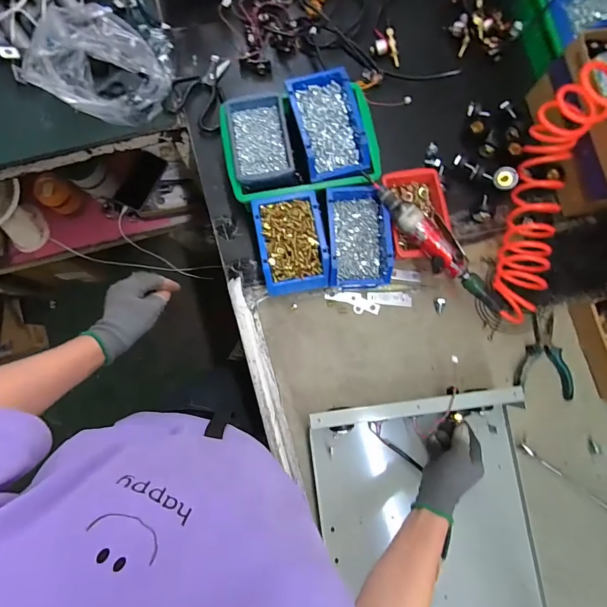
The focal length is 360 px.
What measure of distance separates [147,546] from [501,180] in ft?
2.362

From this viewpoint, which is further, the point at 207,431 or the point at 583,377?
the point at 583,377

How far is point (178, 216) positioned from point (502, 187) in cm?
81.0

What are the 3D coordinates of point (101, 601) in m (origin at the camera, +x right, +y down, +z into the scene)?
(-0.097, 0.143, 0.174)

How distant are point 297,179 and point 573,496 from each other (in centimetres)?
68.6

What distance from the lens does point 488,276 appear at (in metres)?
0.651

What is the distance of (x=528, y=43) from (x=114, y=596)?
994mm

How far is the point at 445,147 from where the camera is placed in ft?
2.207

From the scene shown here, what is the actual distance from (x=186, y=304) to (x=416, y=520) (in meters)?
0.982

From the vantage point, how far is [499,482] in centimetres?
57.6

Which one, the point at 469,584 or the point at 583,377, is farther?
the point at 583,377

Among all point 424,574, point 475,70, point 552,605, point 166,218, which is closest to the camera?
point 424,574

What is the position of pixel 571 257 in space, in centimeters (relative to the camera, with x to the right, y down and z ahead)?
(49.0, -8.4, 66.6)

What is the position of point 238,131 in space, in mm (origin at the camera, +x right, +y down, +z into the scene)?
(-108, -286, 604)

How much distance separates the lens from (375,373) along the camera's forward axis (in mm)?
617

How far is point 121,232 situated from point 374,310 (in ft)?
2.439

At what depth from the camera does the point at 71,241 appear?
3.321 feet

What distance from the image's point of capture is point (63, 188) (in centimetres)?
92.5

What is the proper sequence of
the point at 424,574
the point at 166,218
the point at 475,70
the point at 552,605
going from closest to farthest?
1. the point at 424,574
2. the point at 552,605
3. the point at 475,70
4. the point at 166,218

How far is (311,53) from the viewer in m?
0.700

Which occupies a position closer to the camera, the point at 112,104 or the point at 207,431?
the point at 207,431

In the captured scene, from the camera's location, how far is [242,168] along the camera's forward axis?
59.6 cm

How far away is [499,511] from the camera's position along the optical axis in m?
0.573
